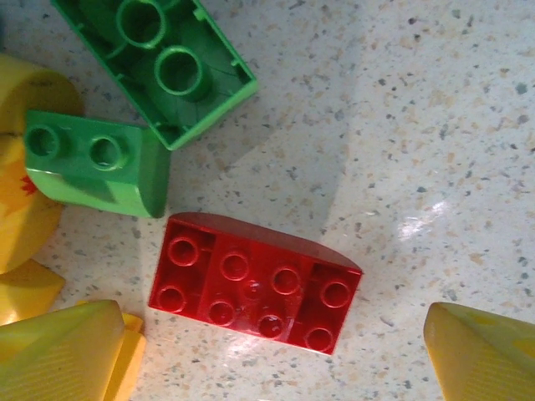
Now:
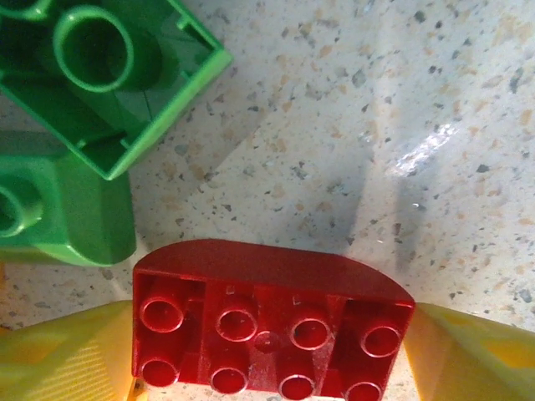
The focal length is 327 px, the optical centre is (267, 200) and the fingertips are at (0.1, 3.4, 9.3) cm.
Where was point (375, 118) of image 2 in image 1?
[348, 143]
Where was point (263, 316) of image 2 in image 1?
[253, 268]
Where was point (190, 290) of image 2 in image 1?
[204, 242]
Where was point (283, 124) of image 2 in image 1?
[285, 138]
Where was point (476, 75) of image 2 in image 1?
[417, 124]
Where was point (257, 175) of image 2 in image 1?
[261, 172]
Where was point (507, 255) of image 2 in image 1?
[438, 259]
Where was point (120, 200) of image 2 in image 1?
[163, 174]
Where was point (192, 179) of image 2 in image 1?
[215, 169]
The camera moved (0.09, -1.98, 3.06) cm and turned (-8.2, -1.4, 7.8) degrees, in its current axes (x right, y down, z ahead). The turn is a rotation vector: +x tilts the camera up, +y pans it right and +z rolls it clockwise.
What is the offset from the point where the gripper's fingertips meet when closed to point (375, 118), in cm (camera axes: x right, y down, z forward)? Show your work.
Same point in image 1: (348, 143)
Lens distortion: small
Corrected for the turn = (348, 143) rotated by (8.2, 1.4, -7.8) degrees = (348, 81)
Parallax in y = 81 - 118 = -37 px
Pixels from centre = 81 - 200 = -119 px
Depth = (focal length * move down - pixels from centre * move ahead) / parallax = (327 * (-1.98) - (-119) * 3.06) / (-37) = (-647.46 - (-364.14)) / (-37) = -283.32 / (-37) = 7.7 cm
Right of the camera = (x - centre x) * depth / focal length = (375 - 267) * 7.7 / 327 = 2.5 cm
Down from the camera = (y - centre y) * depth / focal length = (118 - 200) * 7.7 / 327 = -1.9 cm
From the fingertips = (right, down, depth) - fingertips = (2.5, -1.9, 7.7) - (0.1, 3.4, 9.3) = (2.4, -5.3, -1.6) cm
Is that point where the fingertips would close? no
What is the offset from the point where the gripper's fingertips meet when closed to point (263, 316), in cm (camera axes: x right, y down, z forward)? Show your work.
Same point in image 1: (253, 268)
Lens distortion: small
Corrected for the turn = (253, 268) rotated by (8.2, 1.4, -7.8) degrees = (267, 221)
Parallax in y = 221 - 316 = -95 px
Pixels from centre = 221 - 200 = 21 px
Depth = (focal length * move down - pixels from centre * move ahead) / parallax = (327 * (-1.98) - 21 * 3.06) / (-95) = (-647.46 - 64.26) / (-95) = -711.72 / (-95) = 7.5 cm
Right of the camera = (x - centre x) * depth / focal length = (263 - 267) * 7.5 / 327 = -0.1 cm
Down from the camera = (y - centre y) * depth / focal length = (316 - 200) * 7.5 / 327 = 2.7 cm
From the fingertips = (right, down, depth) - fingertips = (-0.1, 2.7, 7.5) - (0.1, 3.4, 9.3) = (-0.2, -0.7, -1.8) cm
Is that point where the fingertips would close? maybe
